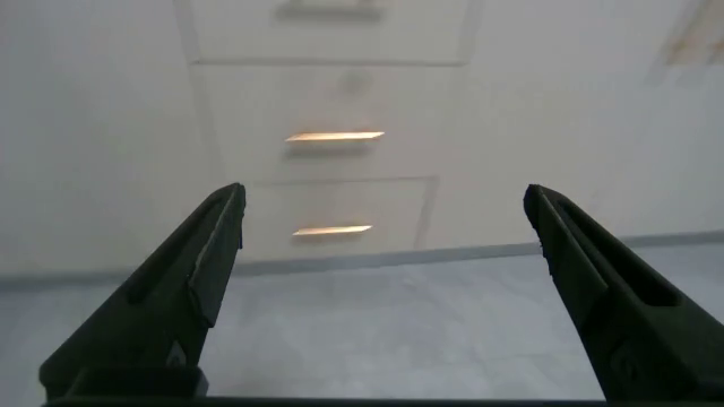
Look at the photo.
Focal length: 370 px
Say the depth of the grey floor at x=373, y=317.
about 0.823 m
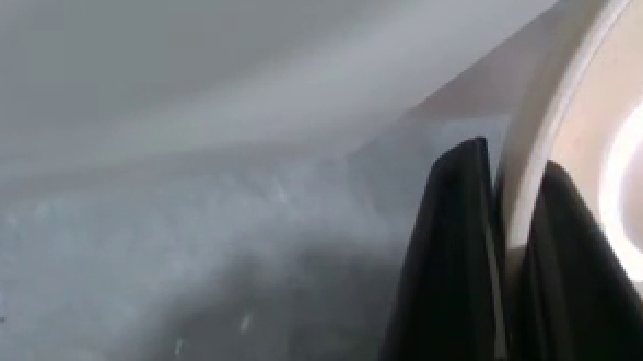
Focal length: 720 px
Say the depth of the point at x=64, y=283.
about 0.696 m
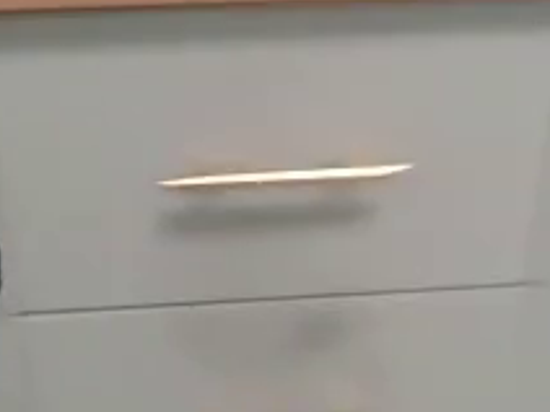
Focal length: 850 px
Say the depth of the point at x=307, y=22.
about 0.572 m
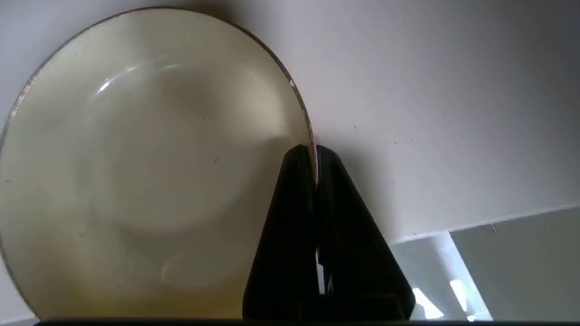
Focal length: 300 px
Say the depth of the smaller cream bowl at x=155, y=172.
about 0.147 m
